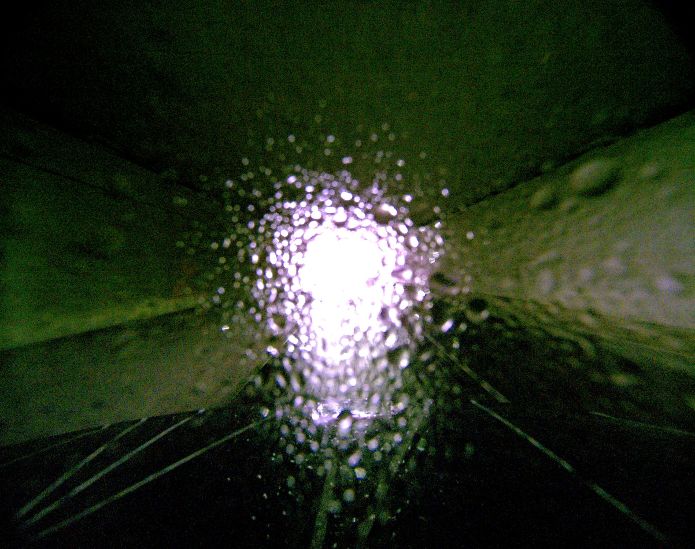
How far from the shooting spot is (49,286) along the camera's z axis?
17.2 feet

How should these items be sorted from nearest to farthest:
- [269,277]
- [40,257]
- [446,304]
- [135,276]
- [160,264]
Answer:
[40,257], [135,276], [160,264], [446,304], [269,277]

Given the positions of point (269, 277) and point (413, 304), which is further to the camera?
point (269, 277)

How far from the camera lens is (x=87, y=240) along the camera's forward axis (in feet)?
19.7

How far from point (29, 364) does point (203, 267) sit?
690 centimetres

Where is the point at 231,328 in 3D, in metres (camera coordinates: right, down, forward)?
(-3.42, 1.49, 7.12)

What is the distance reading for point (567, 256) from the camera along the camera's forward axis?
8.42m

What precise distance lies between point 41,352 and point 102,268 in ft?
7.44

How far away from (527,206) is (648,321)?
580cm

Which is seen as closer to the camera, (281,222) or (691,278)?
(691,278)

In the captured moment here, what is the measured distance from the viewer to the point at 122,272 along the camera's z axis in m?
6.93

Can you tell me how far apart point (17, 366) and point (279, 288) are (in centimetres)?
1819

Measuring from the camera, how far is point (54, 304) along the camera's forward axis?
211 inches

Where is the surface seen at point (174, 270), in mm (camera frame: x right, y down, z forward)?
(-6427, -251, 8975)

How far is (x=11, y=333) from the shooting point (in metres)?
4.64

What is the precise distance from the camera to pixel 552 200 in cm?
904

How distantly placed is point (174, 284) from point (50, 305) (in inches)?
147

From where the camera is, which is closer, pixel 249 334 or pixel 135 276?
pixel 249 334

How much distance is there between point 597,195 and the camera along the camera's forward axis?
24.2ft

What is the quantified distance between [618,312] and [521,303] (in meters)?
3.88

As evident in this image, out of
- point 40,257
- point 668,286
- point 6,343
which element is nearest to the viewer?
point 6,343

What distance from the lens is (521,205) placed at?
34.9 ft

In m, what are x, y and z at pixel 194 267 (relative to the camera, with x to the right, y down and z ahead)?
(-6.42, -0.40, 10.13)
